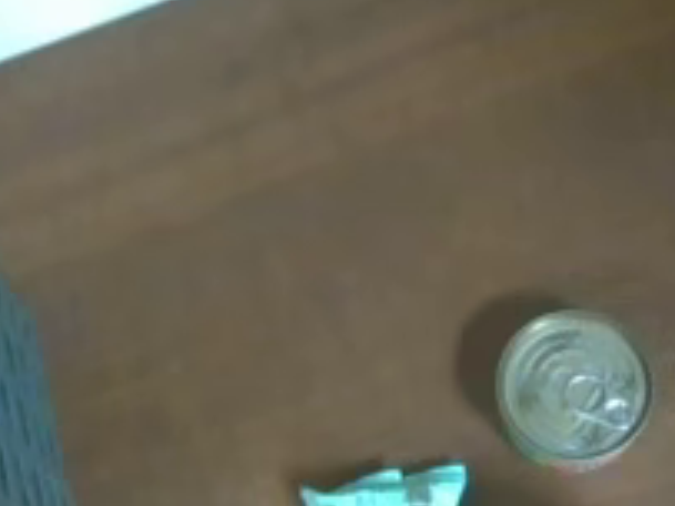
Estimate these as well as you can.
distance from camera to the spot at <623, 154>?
60.5 centimeters

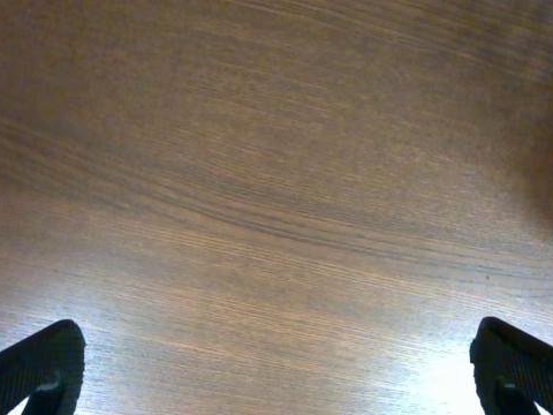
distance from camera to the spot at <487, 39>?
27.5 centimeters

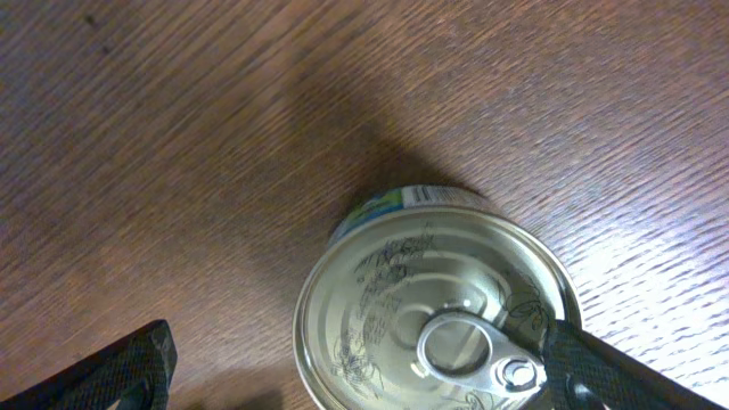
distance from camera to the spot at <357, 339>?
10.1 centimeters

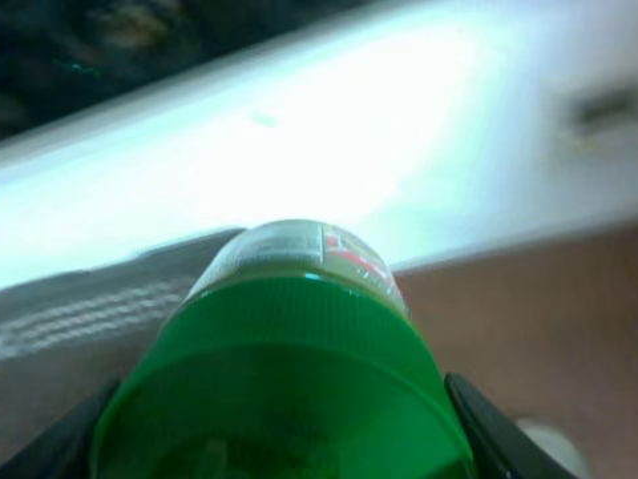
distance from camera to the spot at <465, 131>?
57.2 centimeters

